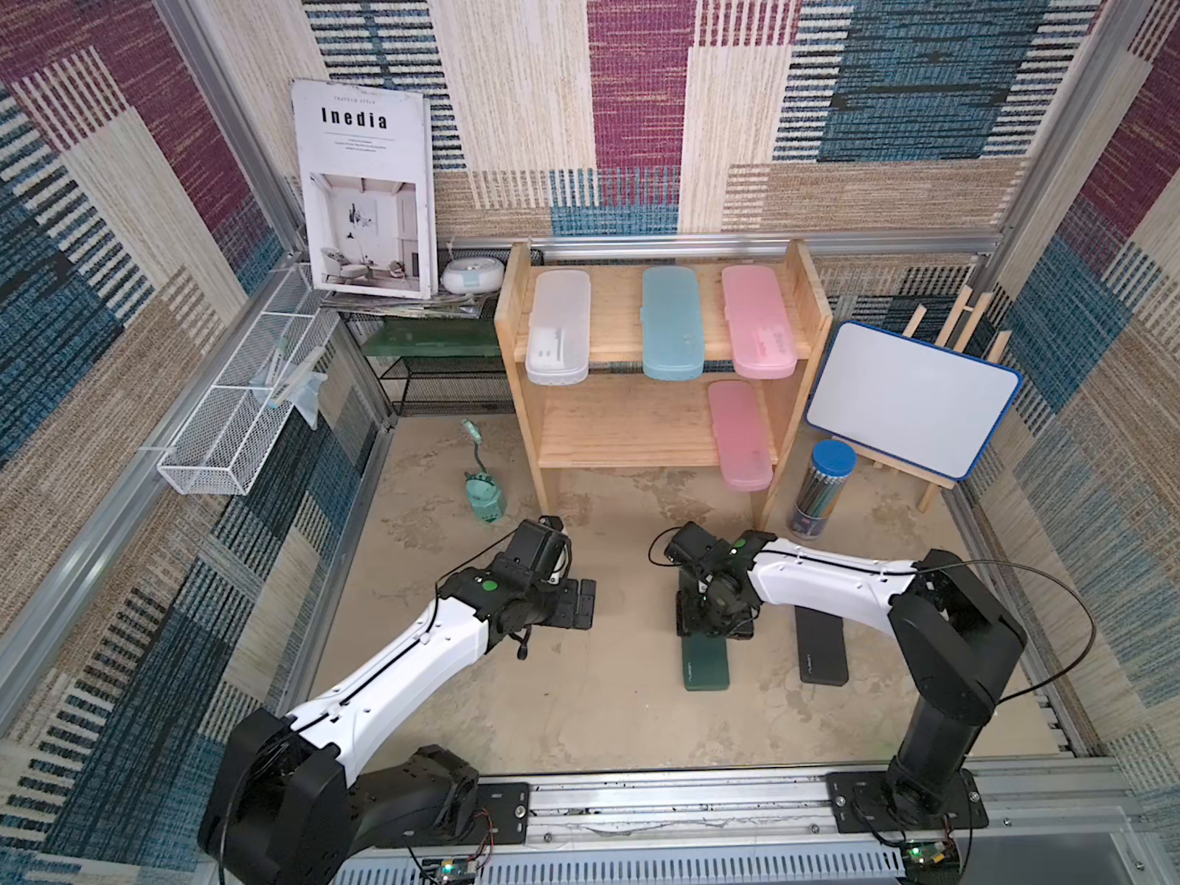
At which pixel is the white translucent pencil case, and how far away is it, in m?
(560, 326), 0.702 m
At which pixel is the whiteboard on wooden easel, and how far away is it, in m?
(860, 400), 0.967 m
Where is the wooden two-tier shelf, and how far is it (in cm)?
(645, 367), 66.2 cm
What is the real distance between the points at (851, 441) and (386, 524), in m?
0.892
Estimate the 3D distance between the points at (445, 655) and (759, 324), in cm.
51.4
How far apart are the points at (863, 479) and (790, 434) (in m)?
0.378
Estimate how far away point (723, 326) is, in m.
0.724
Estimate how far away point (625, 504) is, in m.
1.087
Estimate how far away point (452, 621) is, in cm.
54.5
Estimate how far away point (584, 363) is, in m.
0.660
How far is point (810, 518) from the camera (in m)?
0.963
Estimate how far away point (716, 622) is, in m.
0.789
